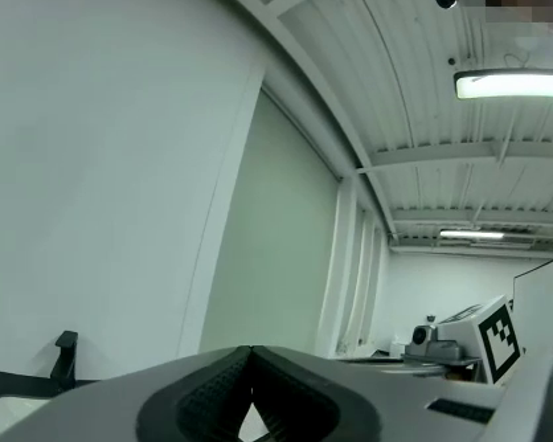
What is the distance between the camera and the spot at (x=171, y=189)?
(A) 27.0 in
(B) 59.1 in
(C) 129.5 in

(A)

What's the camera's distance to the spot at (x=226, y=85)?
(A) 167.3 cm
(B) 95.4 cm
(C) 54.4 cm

(B)

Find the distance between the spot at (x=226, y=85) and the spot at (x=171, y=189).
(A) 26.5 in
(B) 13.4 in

(A)

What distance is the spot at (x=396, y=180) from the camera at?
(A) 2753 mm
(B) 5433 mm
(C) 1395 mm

(A)

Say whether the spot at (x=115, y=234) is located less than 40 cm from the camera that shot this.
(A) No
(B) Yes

(A)

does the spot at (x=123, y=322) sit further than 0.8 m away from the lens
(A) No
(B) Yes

(A)

